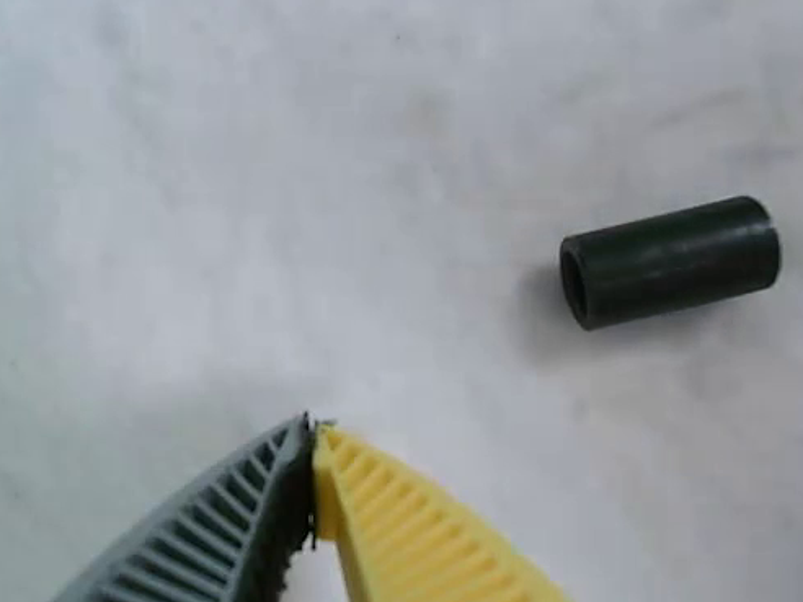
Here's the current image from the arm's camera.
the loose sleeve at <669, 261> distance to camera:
13 cm
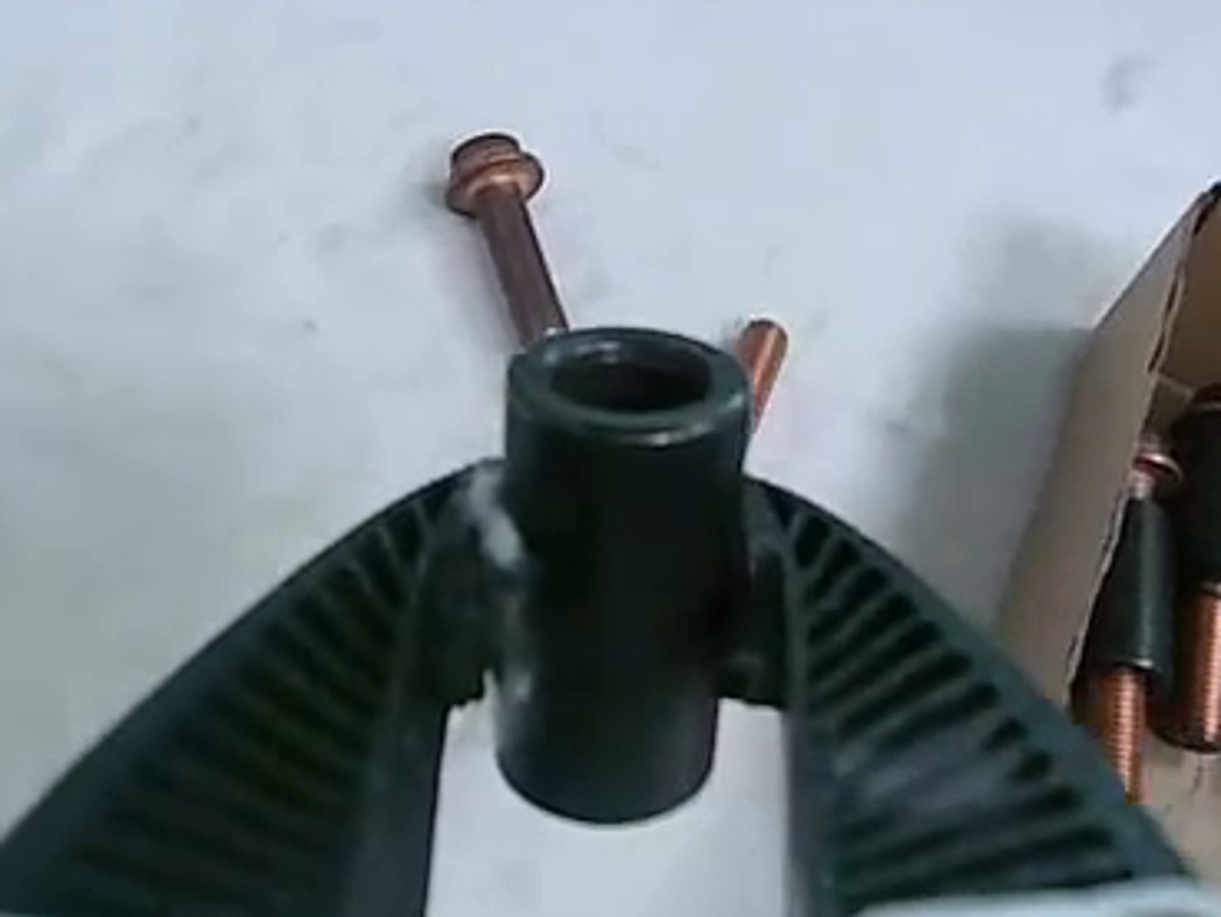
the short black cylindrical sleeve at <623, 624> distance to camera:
12 cm
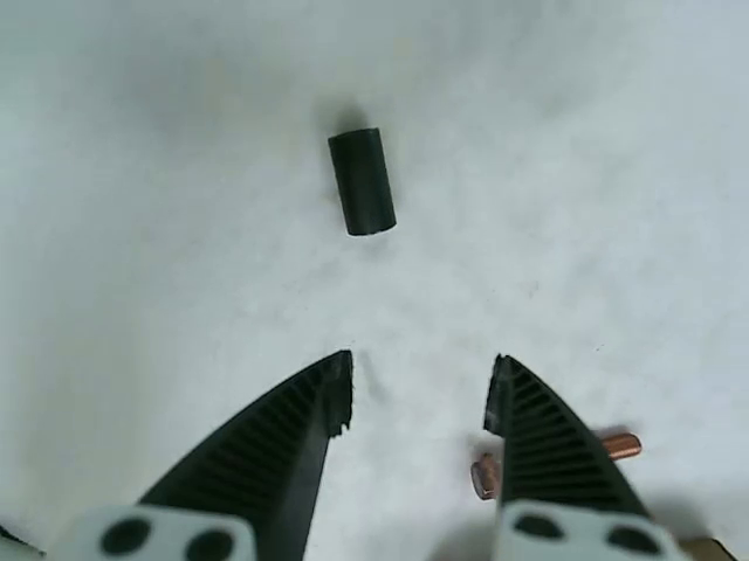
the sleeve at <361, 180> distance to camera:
17 cm
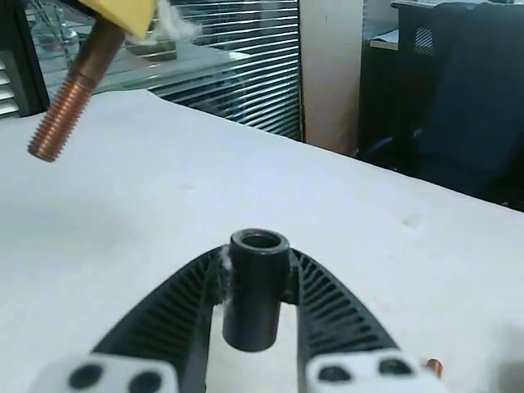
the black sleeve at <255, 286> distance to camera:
12 cm
